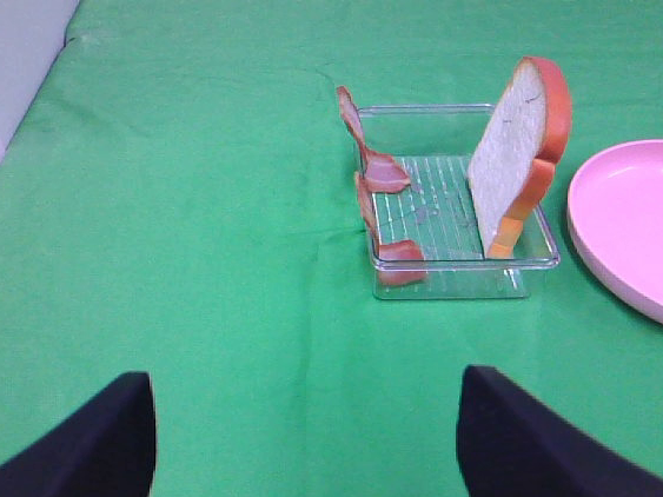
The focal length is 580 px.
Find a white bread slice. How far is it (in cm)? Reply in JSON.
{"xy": [524, 140], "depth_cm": 42.0}
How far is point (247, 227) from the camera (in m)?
0.495
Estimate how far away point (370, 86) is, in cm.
63.8
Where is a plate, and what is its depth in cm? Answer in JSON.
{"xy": [627, 191], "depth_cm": 51.3}
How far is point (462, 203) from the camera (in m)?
0.518
